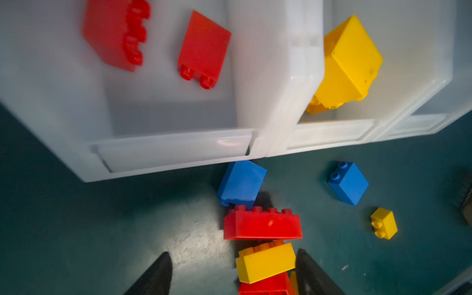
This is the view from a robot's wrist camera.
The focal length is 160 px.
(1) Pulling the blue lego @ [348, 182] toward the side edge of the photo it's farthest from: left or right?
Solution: left
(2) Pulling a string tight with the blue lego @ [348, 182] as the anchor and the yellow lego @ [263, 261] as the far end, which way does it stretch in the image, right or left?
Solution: left
